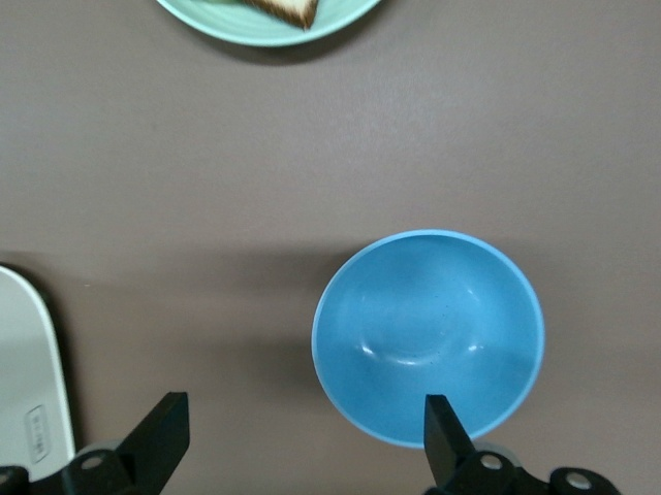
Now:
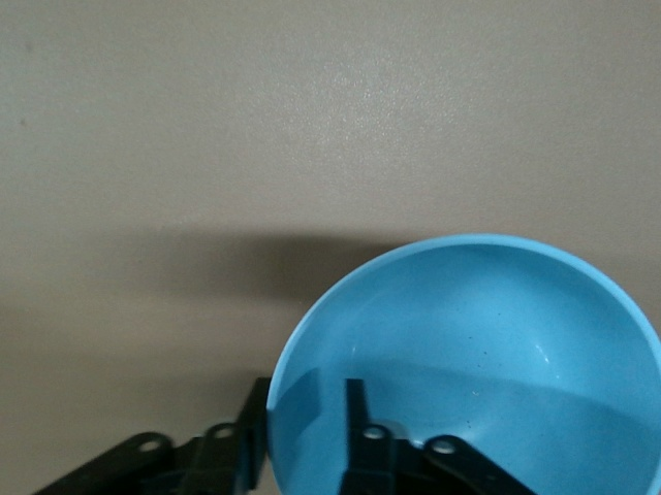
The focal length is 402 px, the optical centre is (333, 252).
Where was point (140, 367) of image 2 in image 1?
[223, 322]
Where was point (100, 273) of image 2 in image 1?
[197, 263]
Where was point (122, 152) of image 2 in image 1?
[210, 187]
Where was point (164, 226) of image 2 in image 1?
[237, 231]
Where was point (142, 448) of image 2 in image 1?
on the gripper
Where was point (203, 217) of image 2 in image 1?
[261, 224]
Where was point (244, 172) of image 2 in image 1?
[286, 196]
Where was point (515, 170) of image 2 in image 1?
[452, 188]
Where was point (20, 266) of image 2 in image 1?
[146, 260]
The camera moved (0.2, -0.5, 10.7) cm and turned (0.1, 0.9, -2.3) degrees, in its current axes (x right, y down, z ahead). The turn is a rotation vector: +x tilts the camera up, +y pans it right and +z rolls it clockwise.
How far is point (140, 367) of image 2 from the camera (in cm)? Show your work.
In image 1: (223, 322)
Lens distortion: small
With the camera's turn undone = (223, 322) rotated by (-0.1, -0.9, 2.3) degrees = (213, 318)
Disparity in x = 213 - 140 = 73 px
Pixels from centre = 213 - 333 = -120 px
Depth = (focal length × move right - pixels from centre × move ahead) / disparity = (402 × 0.2 - (-120) × 10.7) / 73 = (80.4 - (-1284)) / 73 = 1364.4 / 73 = 18.7 cm
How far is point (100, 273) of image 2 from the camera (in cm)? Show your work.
In image 1: (197, 263)
Lens distortion: small
With the camera's turn undone = (197, 263) rotated by (-0.1, -0.9, 2.3) degrees = (190, 258)
Disparity in x = 190 - 100 = 90 px
Pixels from centre = 190 - 333 = -143 px
Depth = (focal length × move right - pixels from centre × move ahead) / disparity = (402 × 0.2 - (-143) × 10.7) / 90 = (80.4 - (-1530.1)) / 90 = 1610.5 / 90 = 17.9 cm
